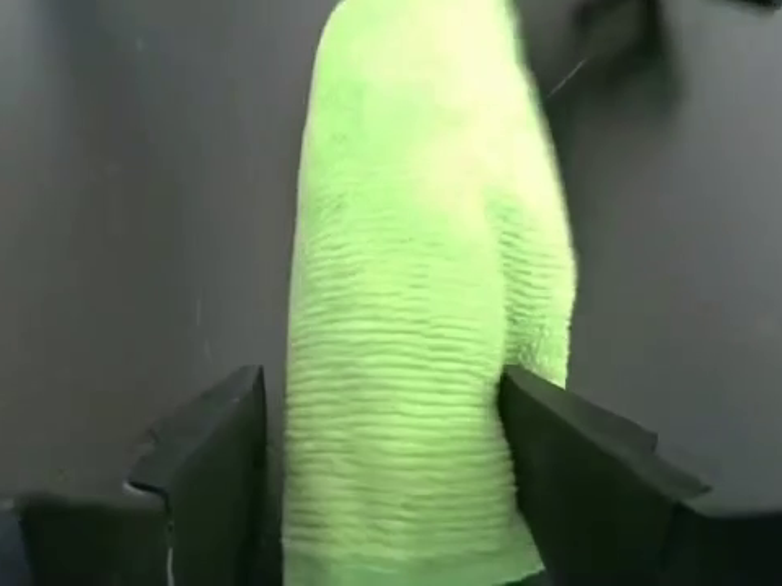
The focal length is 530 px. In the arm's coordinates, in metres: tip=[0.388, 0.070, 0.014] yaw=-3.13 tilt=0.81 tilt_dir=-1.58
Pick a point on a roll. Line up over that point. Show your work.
Roll: pixel (412, 293)
Where the gripper would land: (384, 385)
Gap right in the image ≈ 0.004 m
Gap up in the image ≈ 0.014 m
Image right, in the arm's axes = (cos(yaw), sin(yaw)) = (cos(-3.13), sin(-3.13)) = (-1.000, -0.012)
Image up, in the arm's axes = (-sin(yaw), cos(yaw)) = (0.012, -1.000)
Move = gap right × image right + gap up × image up = 0.004 × (-1.000, -0.012) + 0.014 × (0.012, -1.000) = (-0.004, -0.014) m
Goal = tip + move = (0.388, 0.070) + (-0.004, -0.014) = (0.384, 0.056) m
Distance to move = √((-0.004)² + (-0.014)²) = 0.015 m
Lined up to begin with (within 0.02 m)? 0.015 < 0.02, so yes
